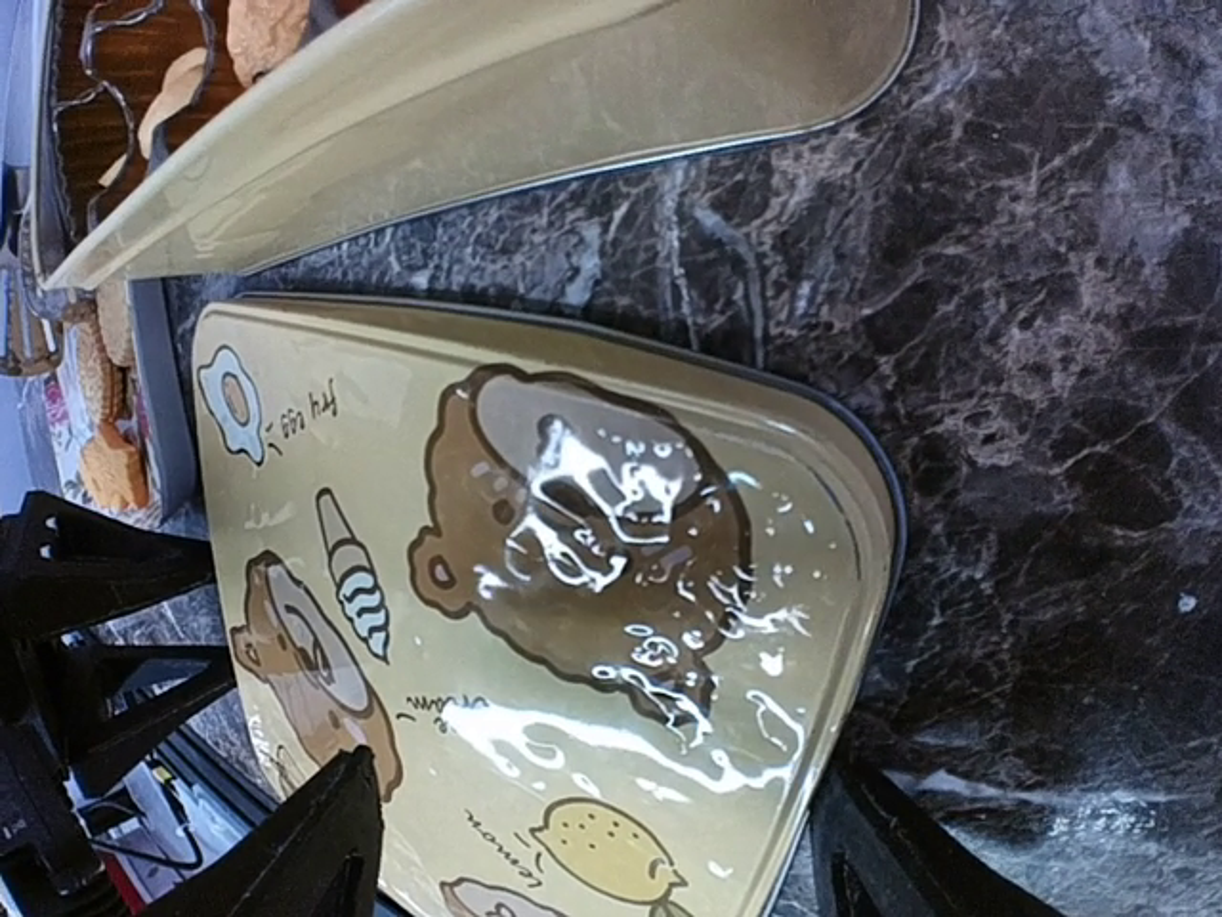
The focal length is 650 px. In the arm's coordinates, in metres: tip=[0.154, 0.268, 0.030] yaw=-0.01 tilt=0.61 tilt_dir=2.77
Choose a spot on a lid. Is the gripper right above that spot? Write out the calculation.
Lid: at (554, 564)
Where the gripper would land: (627, 760)
Error right in the picture ≈ -0.012 m
Error up in the picture ≈ 0.034 m
Picture right, in the arm's axes = (cos(yaw), sin(yaw)) = (cos(-0.01), sin(-0.01)) = (1.000, -0.010)
Picture up, in the arm's axes = (-sin(yaw), cos(yaw)) = (0.010, 1.000)
Move = error right × picture right + error up × picture up = -0.012 × (1.000, -0.010) + 0.034 × (0.010, 1.000) = (-0.012, 0.034) m
New position = tip + move = (0.154, 0.268) + (-0.012, 0.034) = (0.142, 0.302) m
Length of the move = √((-0.012)² + 0.034²) = 0.036 m
Lined up (within 0.02 m)? 0.036 ≥ 0.02, so no
